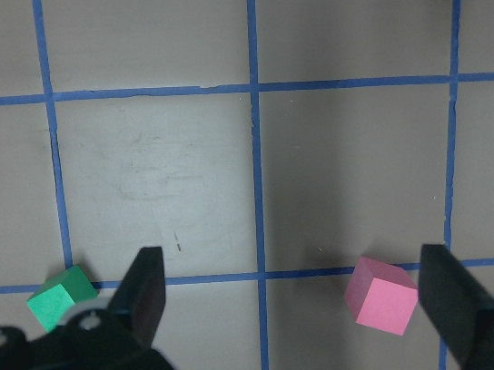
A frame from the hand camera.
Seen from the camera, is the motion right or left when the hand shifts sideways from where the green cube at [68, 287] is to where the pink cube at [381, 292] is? right
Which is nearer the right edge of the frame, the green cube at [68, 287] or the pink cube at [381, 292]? the pink cube
